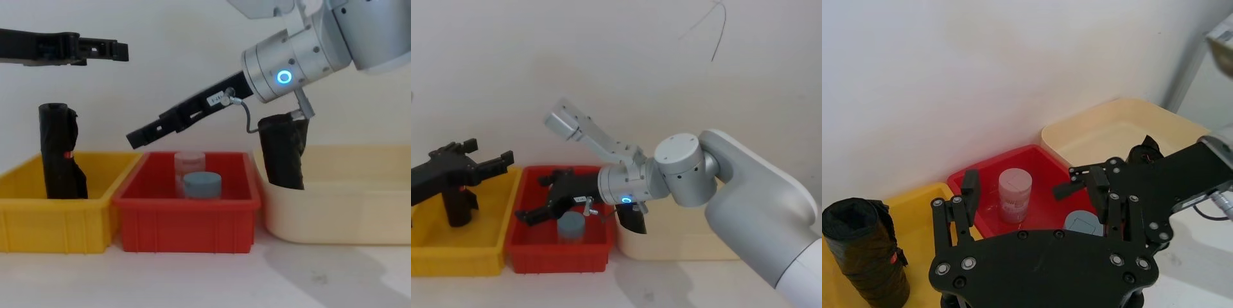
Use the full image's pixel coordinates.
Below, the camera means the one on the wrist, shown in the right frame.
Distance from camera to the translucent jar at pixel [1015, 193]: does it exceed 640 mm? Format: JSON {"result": false}
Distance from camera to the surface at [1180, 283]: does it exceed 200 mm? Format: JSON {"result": true}
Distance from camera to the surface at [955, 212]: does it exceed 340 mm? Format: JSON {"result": false}
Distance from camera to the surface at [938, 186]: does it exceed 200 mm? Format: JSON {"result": true}
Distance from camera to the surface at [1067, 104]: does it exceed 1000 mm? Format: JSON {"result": false}
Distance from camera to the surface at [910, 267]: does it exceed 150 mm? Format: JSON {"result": true}
